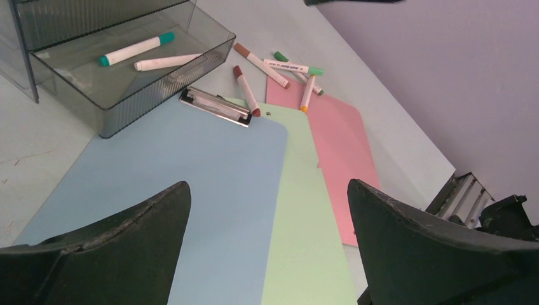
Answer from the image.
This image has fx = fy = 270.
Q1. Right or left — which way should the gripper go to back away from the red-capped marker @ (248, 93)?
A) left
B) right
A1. B

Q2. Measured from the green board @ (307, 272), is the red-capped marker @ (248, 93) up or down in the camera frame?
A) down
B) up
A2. B

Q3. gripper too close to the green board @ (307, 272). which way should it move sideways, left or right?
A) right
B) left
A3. B

